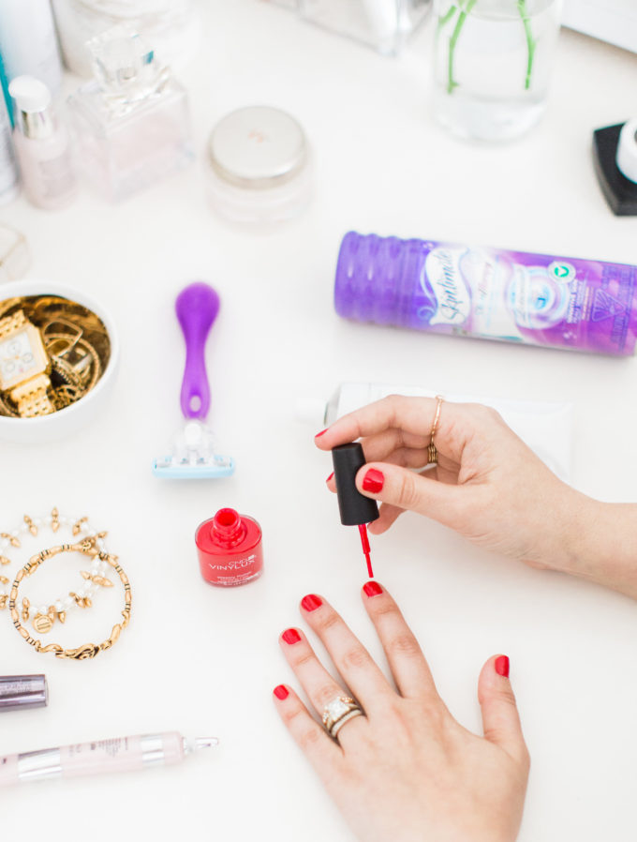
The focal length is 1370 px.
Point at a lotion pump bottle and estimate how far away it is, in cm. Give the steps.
Pixel: (41, 145)
Opposite edges: (24, 76), (56, 209)
Apparent size = sqrt((56 - 24)**2 + (209 - 76)**2) = 137 px
True size ~ 8.7 cm
Distance from the camera = focal length * true size / apparent size = 1370 * 8.7 / 137 = 87.0 cm
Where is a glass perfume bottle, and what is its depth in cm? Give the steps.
Pixel: (128, 116)
Opposite edges: (123, 26), (136, 191)
Apparent size = sqrt((136 - 123)**2 + (191 - 26)**2) = 166 px
True size ~ 10.8 cm
Distance from the camera = focal length * true size / apparent size = 1370 * 10.8 / 166 = 89.1 cm
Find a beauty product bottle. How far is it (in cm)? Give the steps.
Pixel: (516, 414)
Opposite edges: (301, 399), (572, 433)
Apparent size = sqrt((572 - 301)**2 + (433 - 399)**2) = 273 px
True size ~ 16.0 cm
Distance from the camera = focal length * true size / apparent size = 1370 * 16.0 / 273 = 80.3 cm
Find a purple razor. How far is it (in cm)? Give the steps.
Pixel: (196, 394)
Opposite edges: (194, 478), (198, 281)
Apparent size = sqrt((198 - 194)**2 + (478 - 281)**2) = 197 px
True size ~ 11.8 cm
Distance from the camera = focal length * true size / apparent size = 1370 * 11.8 / 197 = 82.1 cm
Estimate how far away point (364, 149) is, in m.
0.95
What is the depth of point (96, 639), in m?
0.76
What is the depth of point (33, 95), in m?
0.83
